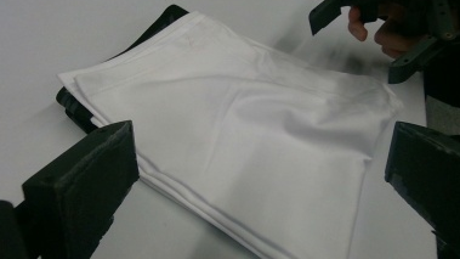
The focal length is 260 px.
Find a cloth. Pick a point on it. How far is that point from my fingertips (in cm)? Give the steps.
Where the fingertips would meet: pixel (260, 130), depth: about 11.4 cm
Cloth: pixel (236, 131), depth: about 21.0 cm
Ahead = object depth - fingertip depth = 21.0 - 11.4 = 9.6 cm
Right of the fingertips: about -1.1 cm
Down from the fingertips: about 0.7 cm
Straight-line distance = sqrt(ahead^2 + right^2 + down^2) = sqrt(9.6^2 + (-1.1)^2 + 0.7^2) = 9.7 cm
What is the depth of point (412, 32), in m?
0.25
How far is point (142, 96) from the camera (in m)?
0.20
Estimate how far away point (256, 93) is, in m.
0.23
